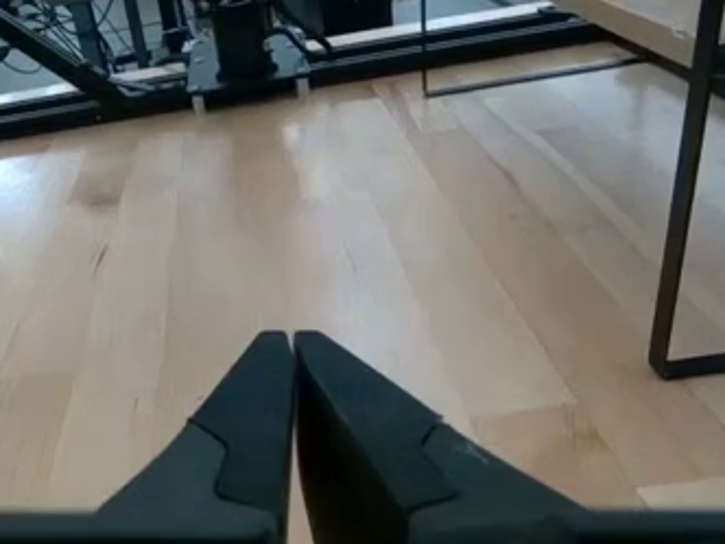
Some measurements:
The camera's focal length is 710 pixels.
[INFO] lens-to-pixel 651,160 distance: 52.6 centimeters.
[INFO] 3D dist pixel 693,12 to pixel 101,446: 30.9 centimeters.
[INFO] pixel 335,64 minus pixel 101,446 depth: 41.6 centimeters.
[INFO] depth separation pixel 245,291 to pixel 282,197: 10.2 centimeters.
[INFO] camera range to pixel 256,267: 44.0 centimeters.
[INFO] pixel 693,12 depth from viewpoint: 30.0 centimeters.
